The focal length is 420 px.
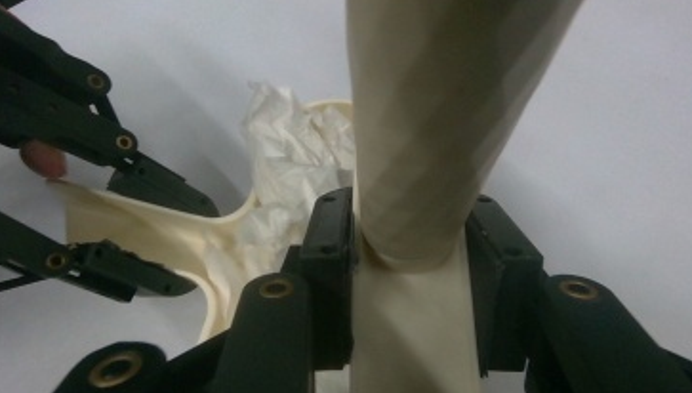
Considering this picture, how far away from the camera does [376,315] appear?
0.08 meters

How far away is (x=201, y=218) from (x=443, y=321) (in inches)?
4.69

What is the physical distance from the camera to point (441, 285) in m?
0.08

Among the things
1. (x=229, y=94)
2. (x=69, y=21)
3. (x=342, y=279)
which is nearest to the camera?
(x=342, y=279)

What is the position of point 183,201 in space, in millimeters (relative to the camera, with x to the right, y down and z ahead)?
(-65, 2, 169)

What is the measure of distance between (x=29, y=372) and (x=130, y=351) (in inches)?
6.81

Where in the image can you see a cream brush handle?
[435,117]

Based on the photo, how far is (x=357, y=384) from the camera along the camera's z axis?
7.7 cm

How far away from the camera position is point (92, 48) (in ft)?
0.92

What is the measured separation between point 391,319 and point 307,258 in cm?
2.1

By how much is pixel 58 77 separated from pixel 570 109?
0.23 m

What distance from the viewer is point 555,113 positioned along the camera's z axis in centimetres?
21.6

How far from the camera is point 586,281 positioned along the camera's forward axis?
71 millimetres

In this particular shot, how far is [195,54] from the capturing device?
268mm

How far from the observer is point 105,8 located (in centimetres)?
29.9

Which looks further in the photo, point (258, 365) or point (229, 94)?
point (229, 94)

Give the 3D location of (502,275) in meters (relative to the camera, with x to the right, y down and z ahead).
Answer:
(0.028, 0.014, 0.074)

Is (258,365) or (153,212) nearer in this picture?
(258,365)
